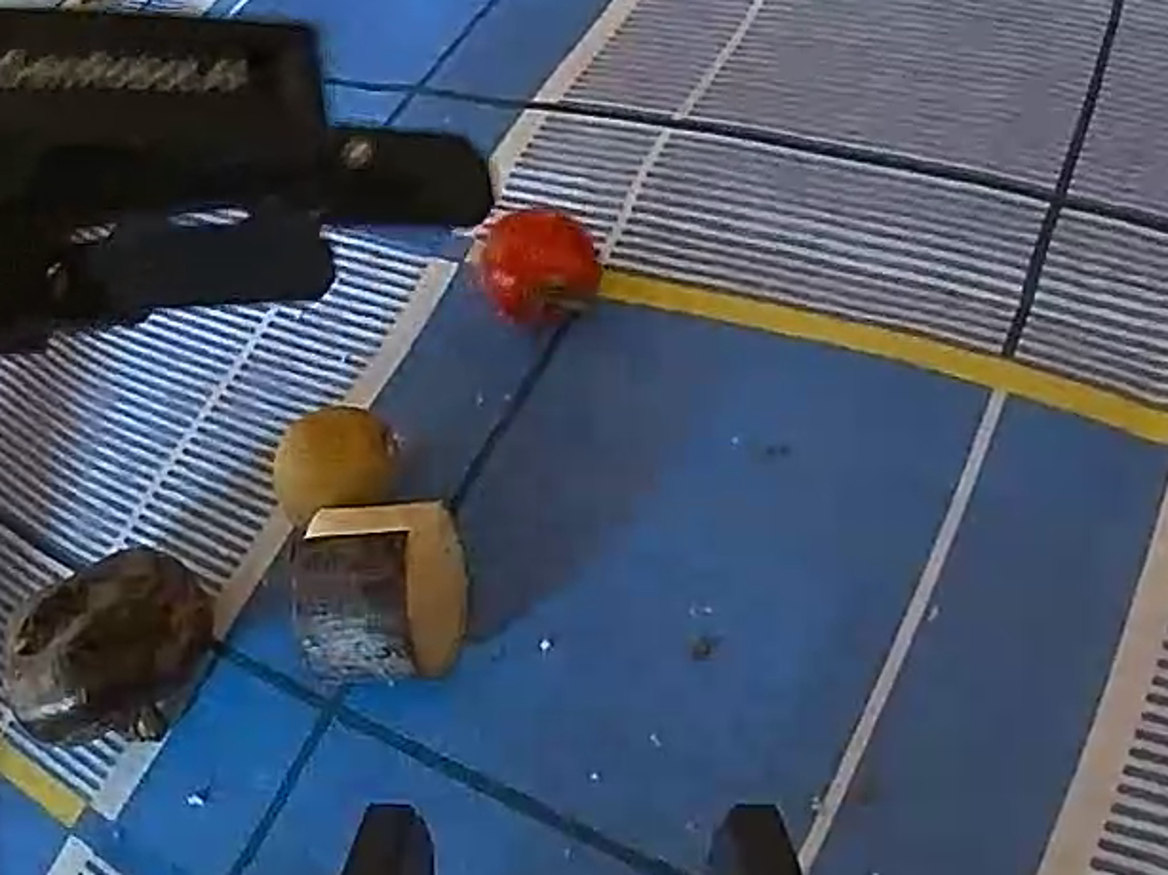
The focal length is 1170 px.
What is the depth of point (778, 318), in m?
0.232
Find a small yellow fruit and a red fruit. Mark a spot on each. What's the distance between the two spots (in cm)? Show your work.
Small yellow fruit: at (333, 463), depth ≈ 22.7 cm
Red fruit: at (535, 265), depth ≈ 24.0 cm
Offset in the image plane ≈ 5.7 cm
Depth offset = 24.0 − 22.7 = 1.3 cm
Total distance = √(offset in the image plane² + depth offset²) = √(5.7² + 1.3²) = 5.8 cm
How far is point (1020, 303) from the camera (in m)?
0.216
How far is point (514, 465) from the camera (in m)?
0.237
